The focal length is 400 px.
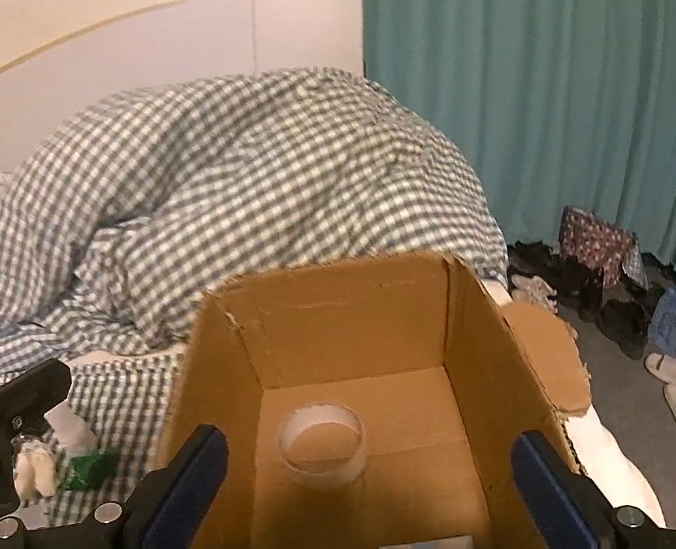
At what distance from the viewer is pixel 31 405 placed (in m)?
0.11

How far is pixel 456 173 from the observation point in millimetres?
617

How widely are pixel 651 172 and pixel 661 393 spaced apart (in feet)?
3.60

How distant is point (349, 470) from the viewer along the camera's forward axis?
1.068 feet

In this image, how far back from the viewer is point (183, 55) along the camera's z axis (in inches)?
42.17

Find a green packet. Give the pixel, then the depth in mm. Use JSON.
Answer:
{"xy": [86, 467], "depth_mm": 332}

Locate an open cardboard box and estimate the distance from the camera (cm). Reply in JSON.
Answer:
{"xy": [371, 326], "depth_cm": 40.1}

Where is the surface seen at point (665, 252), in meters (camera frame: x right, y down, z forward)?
(1.729, -0.177, 1.629)

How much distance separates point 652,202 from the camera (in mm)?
1546

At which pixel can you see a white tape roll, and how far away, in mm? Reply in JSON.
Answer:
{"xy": [321, 476], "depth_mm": 315}

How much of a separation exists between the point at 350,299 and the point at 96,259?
33.9 cm

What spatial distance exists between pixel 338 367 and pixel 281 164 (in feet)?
0.82

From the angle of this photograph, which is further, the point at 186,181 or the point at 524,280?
the point at 524,280

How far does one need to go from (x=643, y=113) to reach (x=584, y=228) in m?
0.64

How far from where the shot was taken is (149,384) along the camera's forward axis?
18.50 inches

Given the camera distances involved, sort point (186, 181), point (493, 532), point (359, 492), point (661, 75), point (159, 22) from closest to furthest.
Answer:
point (493, 532) < point (359, 492) < point (186, 181) < point (159, 22) < point (661, 75)

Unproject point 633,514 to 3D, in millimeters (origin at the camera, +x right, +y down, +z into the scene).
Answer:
(67, 53, 61)

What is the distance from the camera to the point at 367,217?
1.588ft

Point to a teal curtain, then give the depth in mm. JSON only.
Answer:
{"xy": [632, 78], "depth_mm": 1239}

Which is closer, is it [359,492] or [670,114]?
[359,492]

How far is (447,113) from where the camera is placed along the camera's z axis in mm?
1334
